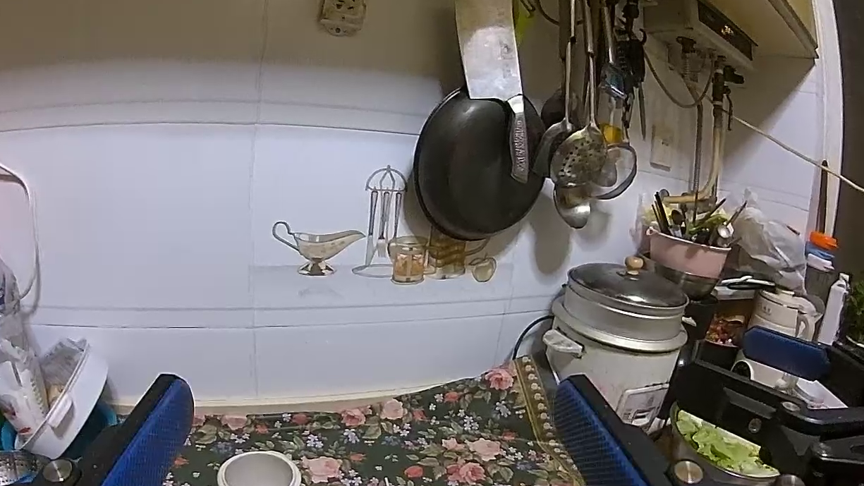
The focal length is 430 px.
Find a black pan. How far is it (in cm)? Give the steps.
Pixel: (468, 194)
Endpoints: (416, 193), (508, 146)
Span in the image = sqrt((508 - 416)^2 + (193 - 146)^2) = 103 px
True span ≈ 14.9 cm
Distance from the camera = focal length * true span / span in the image = 430 * 14.9 / 103 = 62.2 cm
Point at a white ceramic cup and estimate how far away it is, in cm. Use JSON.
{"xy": [260, 484], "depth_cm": 45.1}
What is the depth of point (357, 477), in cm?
56.1
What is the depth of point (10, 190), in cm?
45.7
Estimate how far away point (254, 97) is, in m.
0.544
